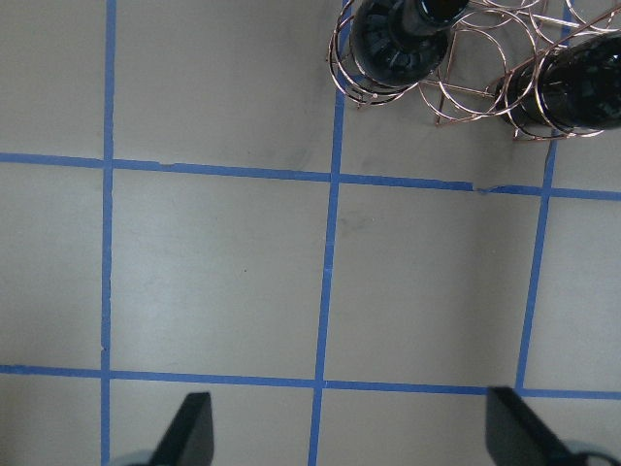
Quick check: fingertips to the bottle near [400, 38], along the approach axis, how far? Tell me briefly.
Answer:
15.0 cm forward.
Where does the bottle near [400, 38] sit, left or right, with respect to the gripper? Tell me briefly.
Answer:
Right.
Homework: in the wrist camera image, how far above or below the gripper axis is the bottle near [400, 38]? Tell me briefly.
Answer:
Just 17.3 cm up.
